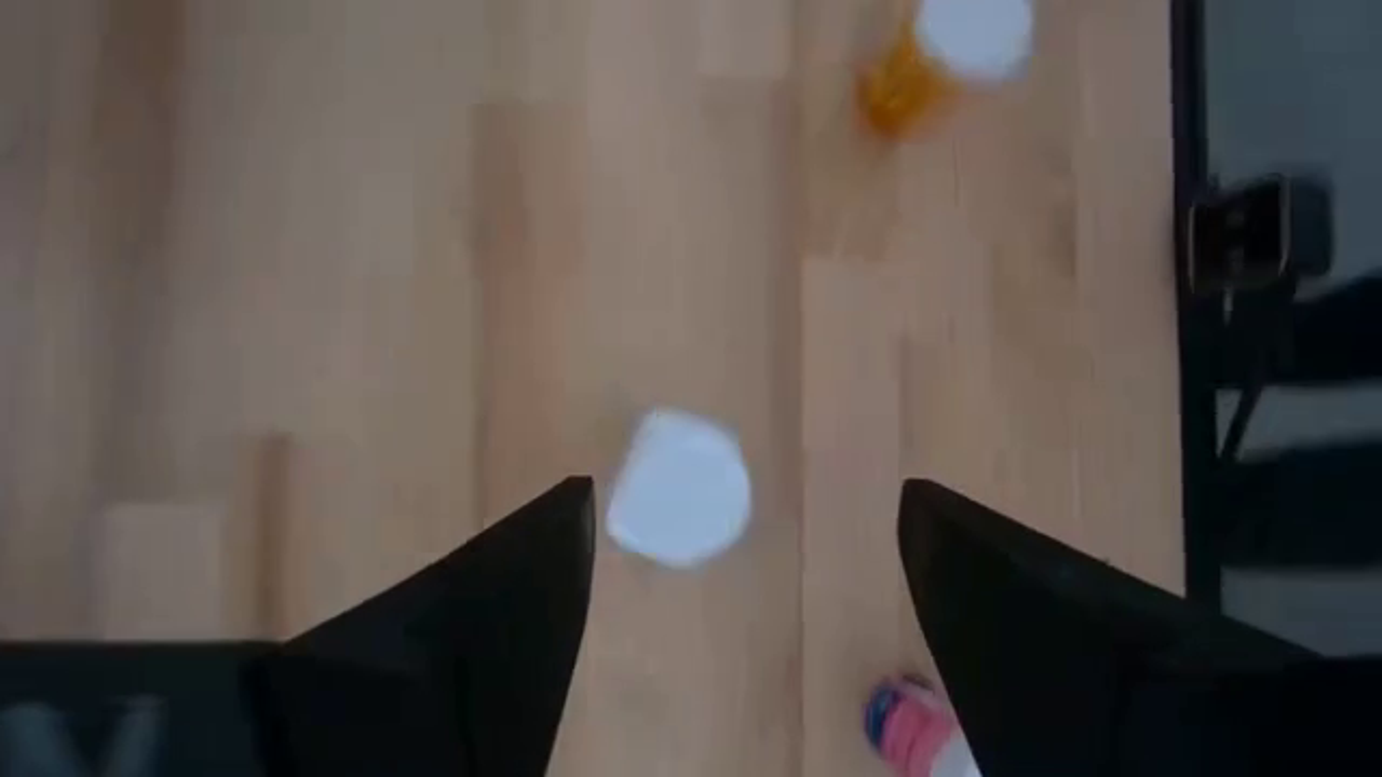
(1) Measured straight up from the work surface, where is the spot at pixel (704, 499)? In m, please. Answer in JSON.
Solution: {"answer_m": 0.085}
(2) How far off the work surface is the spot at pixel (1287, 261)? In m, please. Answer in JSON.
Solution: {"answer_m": 0.059}
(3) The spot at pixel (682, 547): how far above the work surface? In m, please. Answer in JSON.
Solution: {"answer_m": 0.079}
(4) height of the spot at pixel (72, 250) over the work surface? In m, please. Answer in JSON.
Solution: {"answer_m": 0.000}
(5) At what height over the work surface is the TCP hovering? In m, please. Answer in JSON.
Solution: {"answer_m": 0.194}
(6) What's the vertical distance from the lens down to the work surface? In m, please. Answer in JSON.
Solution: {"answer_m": 0.301}
